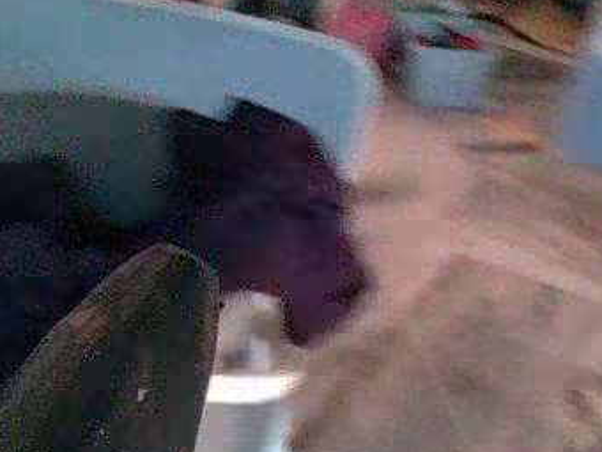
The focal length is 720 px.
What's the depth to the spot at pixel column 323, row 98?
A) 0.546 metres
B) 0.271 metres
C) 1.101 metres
A
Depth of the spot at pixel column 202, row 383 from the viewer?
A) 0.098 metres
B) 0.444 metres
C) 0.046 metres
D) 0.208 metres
A
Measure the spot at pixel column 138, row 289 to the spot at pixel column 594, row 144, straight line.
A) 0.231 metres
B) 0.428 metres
A
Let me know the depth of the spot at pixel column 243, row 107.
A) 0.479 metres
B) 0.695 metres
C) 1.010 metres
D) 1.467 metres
A
